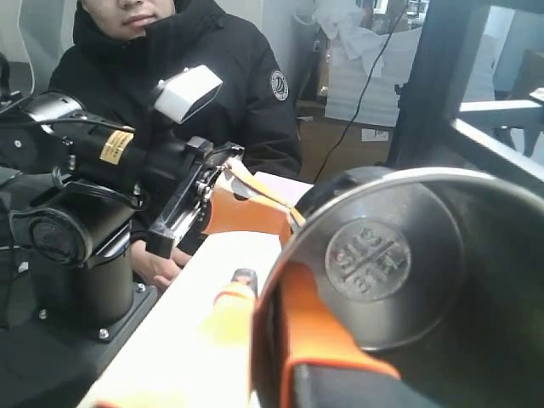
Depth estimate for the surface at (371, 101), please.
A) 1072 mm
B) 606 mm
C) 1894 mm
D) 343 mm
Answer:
C
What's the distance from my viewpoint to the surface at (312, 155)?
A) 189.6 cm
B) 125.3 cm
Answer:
A
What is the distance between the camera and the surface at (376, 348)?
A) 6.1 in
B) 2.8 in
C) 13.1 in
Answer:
A
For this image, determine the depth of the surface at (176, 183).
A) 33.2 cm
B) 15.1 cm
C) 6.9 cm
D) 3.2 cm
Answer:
A
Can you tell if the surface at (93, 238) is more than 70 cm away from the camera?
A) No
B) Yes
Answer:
A
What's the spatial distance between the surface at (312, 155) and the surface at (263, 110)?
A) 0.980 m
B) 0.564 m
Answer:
A
